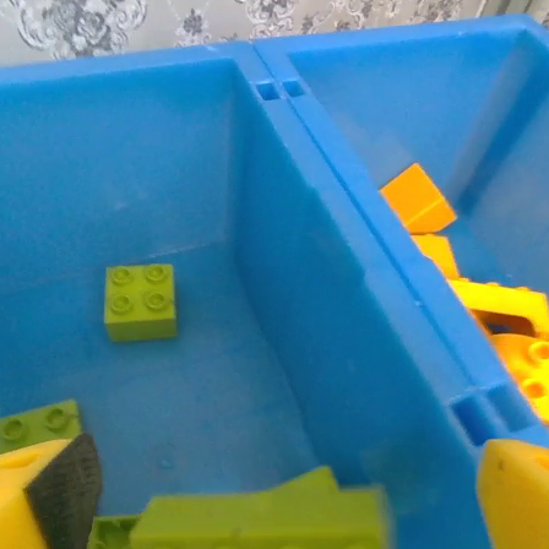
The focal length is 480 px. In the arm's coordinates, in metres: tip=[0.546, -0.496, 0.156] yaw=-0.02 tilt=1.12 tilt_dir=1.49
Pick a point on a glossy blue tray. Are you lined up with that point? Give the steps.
Glossy blue tray: at (297, 224)
Going straight down, the gripper lands at: (266, 516)
Offset right in the image ~ 0.008 m
Offset up in the image ~ 0.093 m
Image right, in the arm's axes = (cos(yaw), sin(yaw)) = (cos(-0.02), sin(-0.02)) = (1.000, -0.020)
Image up, in the arm's axes = (-sin(yaw), cos(yaw)) = (0.020, 1.000)
Move = offset right * image right + offset up * image up = 0.008 * (1.000, -0.020) + 0.093 * (0.020, 1.000) = (0.010, 0.093) m
Goal = tip + move = (0.546, -0.496) + (0.010, 0.093) = (0.556, -0.403) m
Distance to move = sqrt(0.010**2 + 0.093**2) = 0.094 m
Lined up (within 0.02 m)? 0.094 >= 0.02, so no
